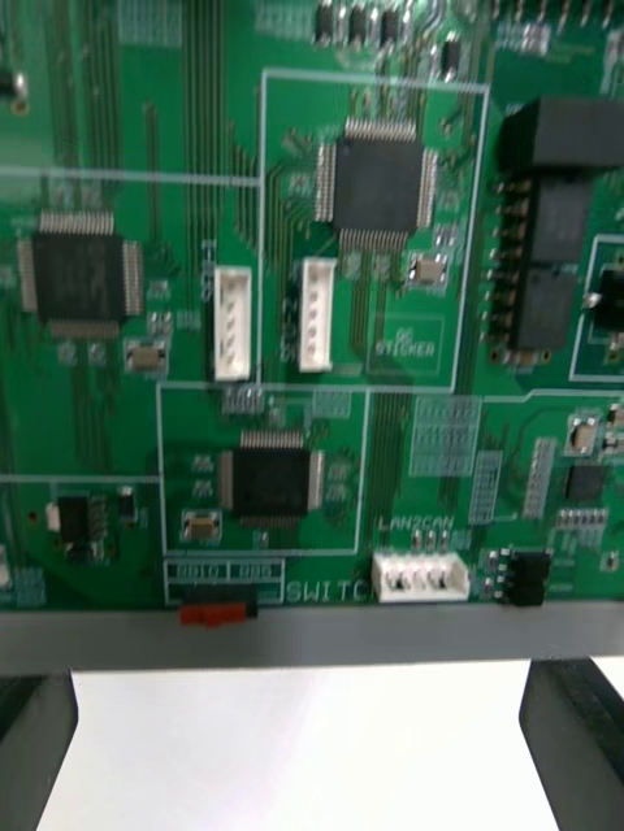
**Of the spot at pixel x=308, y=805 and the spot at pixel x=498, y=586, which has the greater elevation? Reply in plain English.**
The spot at pixel x=498, y=586 is higher.

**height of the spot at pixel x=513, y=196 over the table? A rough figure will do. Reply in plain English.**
Its height is 0.14 metres.

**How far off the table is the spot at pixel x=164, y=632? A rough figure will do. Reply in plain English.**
It's 0.14 metres up.

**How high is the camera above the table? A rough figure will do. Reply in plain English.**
The camera is at 0.20 metres.

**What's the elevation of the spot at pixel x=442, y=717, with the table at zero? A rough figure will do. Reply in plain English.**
Its height is 0.00 metres.

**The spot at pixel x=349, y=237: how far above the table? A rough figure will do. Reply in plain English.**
Its height is 0.14 metres.

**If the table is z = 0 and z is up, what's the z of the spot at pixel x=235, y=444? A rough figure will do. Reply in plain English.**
Its height is 0.14 metres.

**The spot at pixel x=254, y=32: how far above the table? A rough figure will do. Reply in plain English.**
It's 0.14 metres up.

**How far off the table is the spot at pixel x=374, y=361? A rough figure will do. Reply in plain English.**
Its height is 0.14 metres.

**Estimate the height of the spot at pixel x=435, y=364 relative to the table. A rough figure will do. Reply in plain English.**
Its height is 0.14 metres.

